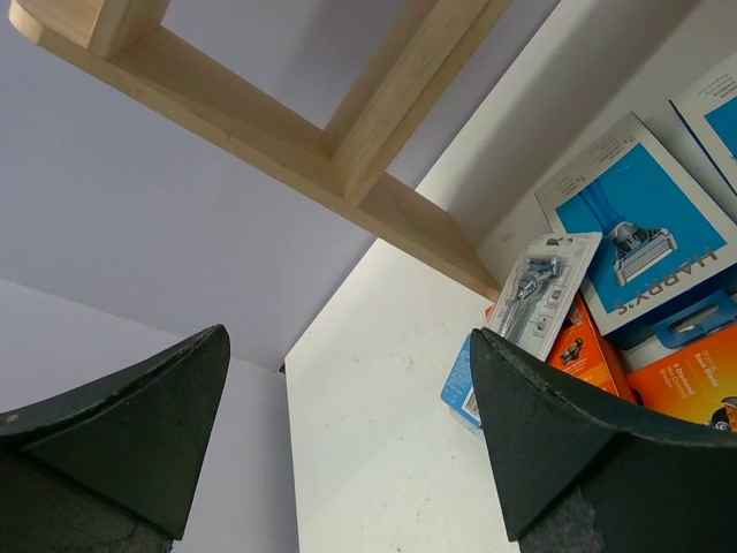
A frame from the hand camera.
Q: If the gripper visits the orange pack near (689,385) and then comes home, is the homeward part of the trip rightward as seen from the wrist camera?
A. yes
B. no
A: B
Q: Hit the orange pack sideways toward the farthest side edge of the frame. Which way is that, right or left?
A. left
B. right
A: A
